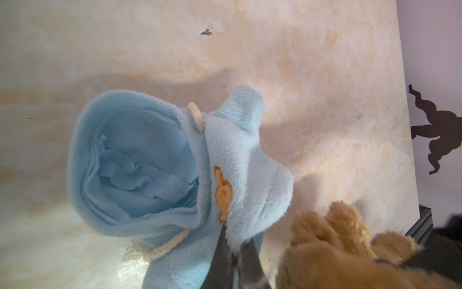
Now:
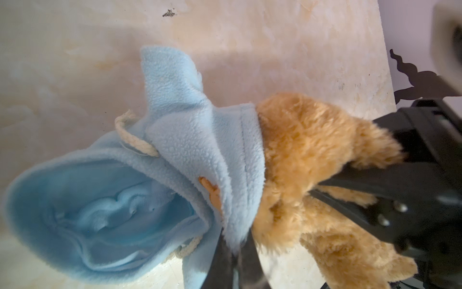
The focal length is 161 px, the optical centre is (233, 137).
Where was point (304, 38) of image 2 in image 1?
[327, 66]
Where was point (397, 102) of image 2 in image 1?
[413, 138]
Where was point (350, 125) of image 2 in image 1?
moved
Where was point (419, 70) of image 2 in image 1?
[438, 109]
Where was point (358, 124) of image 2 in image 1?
moved
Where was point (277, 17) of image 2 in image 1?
[303, 44]
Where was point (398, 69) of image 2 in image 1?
[416, 105]
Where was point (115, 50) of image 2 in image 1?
[155, 61]
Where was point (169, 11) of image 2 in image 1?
[207, 30]
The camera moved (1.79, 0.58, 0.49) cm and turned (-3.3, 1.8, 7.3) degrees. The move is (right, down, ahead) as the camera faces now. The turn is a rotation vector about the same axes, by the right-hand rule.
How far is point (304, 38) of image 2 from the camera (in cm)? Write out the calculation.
Same point in image 1: (327, 66)
Lens distortion: small, but non-square pixels can throw off triangulation
Estimated depth ≈ 27.9 cm
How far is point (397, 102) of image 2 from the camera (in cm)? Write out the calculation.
Same point in image 1: (413, 138)
Lens distortion: small
Without the rotation = (413, 138) rotated by (3.3, -1.8, -7.3) degrees = (401, 107)
Disparity in y = 107 − 102 = 5 px, too small to triangulate
Estimated depth ≈ 50.8 cm
